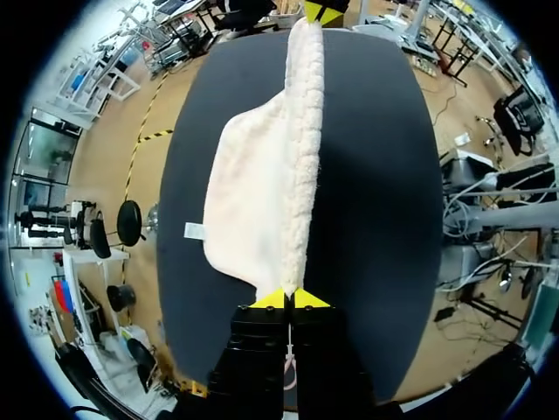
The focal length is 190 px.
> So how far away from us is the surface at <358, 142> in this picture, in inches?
13.4 in
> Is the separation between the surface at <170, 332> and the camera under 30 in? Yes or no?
Yes
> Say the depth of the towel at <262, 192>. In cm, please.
35.8 cm
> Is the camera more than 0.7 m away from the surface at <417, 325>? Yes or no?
No
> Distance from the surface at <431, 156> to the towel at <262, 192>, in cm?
39.8 cm
